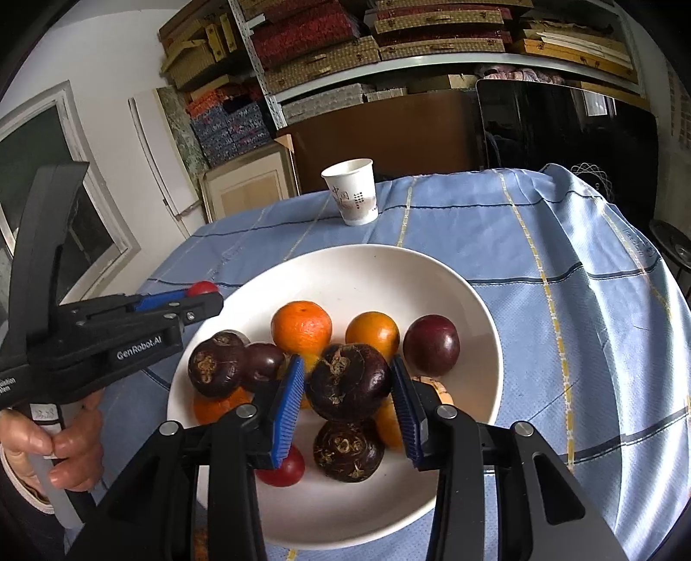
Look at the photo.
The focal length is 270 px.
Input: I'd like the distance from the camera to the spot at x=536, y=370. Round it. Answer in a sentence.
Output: The spot at x=536, y=370 lies at roughly 15 cm from the camera.
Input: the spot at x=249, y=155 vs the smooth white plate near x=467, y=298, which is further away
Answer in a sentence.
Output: Between the spot at x=249, y=155 and the smooth white plate near x=467, y=298, the object deeper in the scene is the spot at x=249, y=155.
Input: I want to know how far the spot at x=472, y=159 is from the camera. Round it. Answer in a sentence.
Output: Relative to the camera, the spot at x=472, y=159 sits at a depth of 94 cm.
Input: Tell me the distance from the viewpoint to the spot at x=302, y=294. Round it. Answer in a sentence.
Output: The camera sees the spot at x=302, y=294 at a depth of 27 cm.
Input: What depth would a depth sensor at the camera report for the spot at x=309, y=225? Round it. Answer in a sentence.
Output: The depth of the spot at x=309, y=225 is 42 cm.
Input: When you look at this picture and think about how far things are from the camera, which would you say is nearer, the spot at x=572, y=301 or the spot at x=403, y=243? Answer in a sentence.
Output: Measured from the camera, the closer of the spot at x=572, y=301 and the spot at x=403, y=243 is the spot at x=572, y=301.
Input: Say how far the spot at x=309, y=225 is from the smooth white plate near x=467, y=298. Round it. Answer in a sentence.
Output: In the real scene, the spot at x=309, y=225 and the smooth white plate near x=467, y=298 are separated by 31 cm, point to point.
